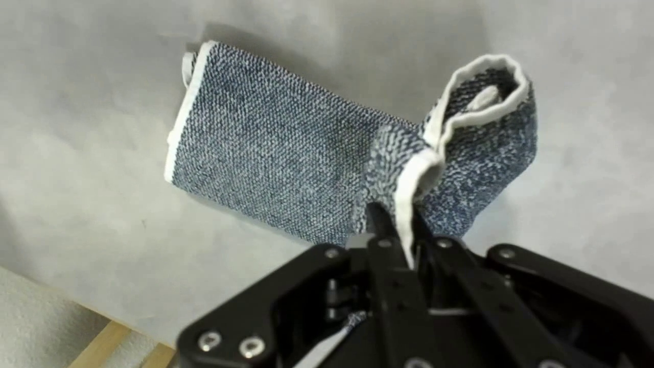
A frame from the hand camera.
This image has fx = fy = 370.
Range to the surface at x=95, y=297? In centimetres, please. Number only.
43.7

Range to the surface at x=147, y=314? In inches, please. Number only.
17.2

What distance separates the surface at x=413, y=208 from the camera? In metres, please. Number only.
0.153

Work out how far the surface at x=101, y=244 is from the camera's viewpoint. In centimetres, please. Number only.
40.5

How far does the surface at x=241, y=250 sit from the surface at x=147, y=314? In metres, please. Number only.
0.155

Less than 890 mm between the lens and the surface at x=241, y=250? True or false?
True

